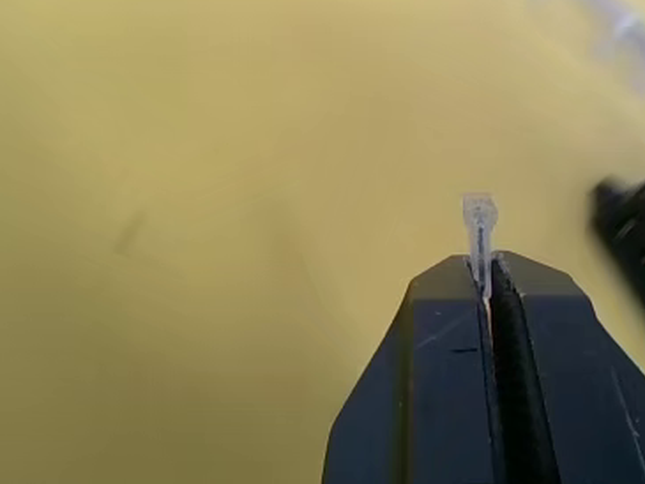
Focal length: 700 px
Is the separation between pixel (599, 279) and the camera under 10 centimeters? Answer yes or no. No.
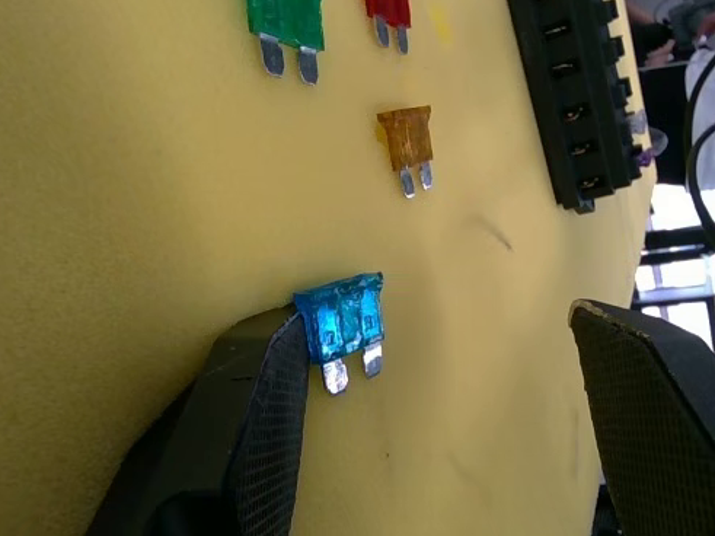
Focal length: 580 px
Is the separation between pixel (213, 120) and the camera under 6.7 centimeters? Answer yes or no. No.
